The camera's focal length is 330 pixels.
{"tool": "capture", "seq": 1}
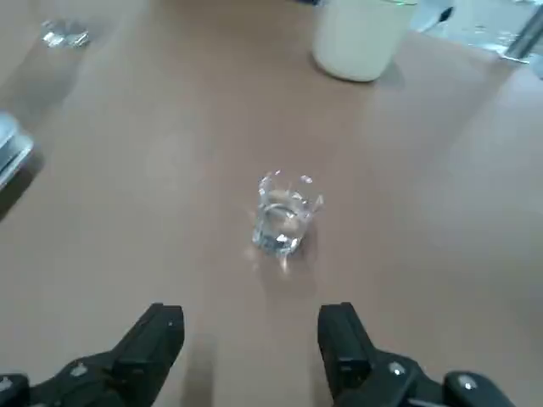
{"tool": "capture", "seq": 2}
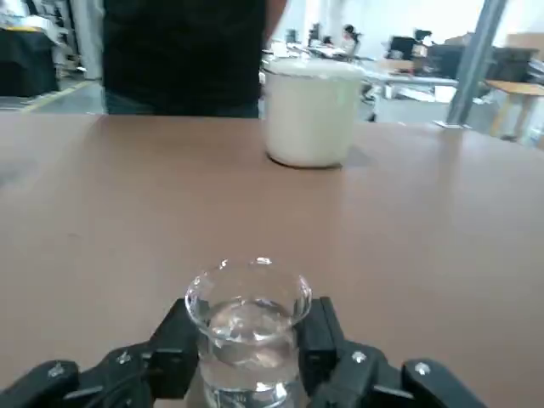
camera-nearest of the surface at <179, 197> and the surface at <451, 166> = The surface at <179, 197>
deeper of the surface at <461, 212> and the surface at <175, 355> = The surface at <461, 212>
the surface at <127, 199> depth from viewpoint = 35 cm
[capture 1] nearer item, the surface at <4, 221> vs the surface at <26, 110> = The surface at <4, 221>
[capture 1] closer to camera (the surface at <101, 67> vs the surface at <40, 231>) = The surface at <40, 231>
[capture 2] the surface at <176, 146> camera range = 53 cm
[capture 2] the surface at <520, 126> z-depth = 241 cm
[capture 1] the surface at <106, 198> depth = 29 cm
